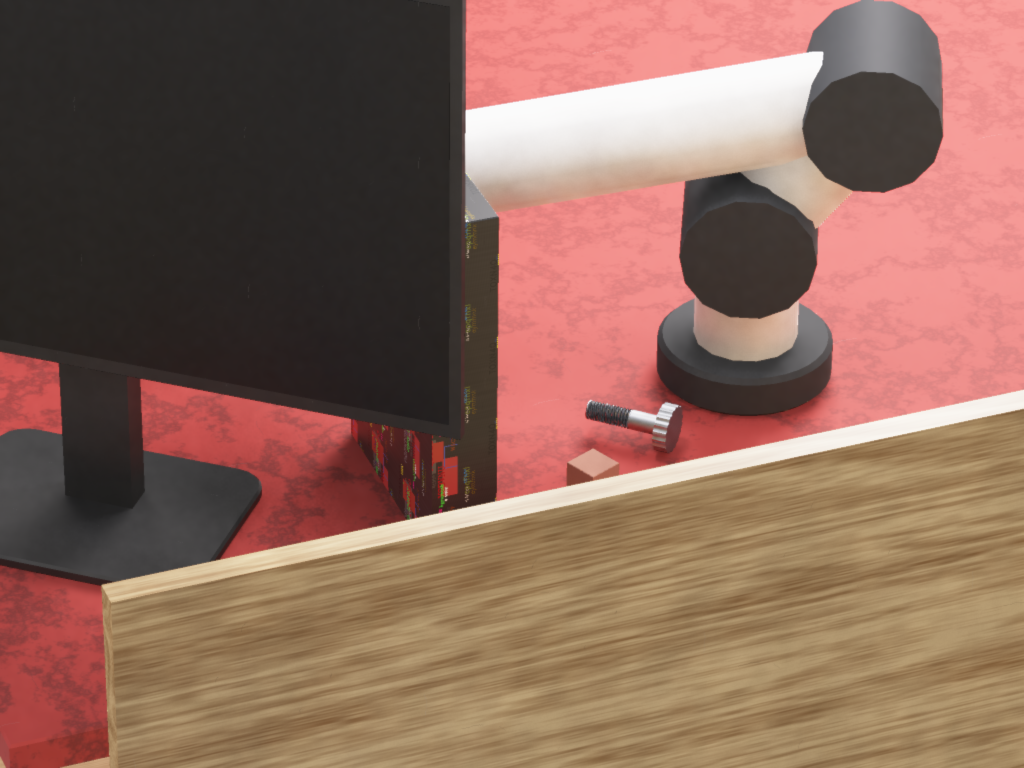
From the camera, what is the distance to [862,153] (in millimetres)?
3540

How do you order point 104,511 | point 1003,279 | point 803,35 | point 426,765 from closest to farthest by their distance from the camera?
point 426,765
point 104,511
point 1003,279
point 803,35

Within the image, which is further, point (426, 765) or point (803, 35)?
point (803, 35)

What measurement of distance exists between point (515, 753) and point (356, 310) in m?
0.441

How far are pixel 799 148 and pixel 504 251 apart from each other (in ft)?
1.290

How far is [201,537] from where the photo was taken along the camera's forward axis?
349.9 centimetres

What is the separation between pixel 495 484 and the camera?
3.478 meters

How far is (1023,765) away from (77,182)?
798 mm

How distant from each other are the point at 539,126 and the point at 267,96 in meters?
0.340

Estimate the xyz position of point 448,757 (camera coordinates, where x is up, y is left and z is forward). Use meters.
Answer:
(-0.243, 0.041, 3.028)

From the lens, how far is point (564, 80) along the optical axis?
162.23 inches

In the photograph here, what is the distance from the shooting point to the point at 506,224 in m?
3.910

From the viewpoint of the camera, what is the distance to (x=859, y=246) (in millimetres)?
3885

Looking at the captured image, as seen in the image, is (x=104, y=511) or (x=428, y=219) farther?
(x=104, y=511)

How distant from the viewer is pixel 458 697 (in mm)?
3005

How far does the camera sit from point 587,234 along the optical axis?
3897mm

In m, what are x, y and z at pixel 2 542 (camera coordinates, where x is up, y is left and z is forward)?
(-0.119, 0.381, 3.491)
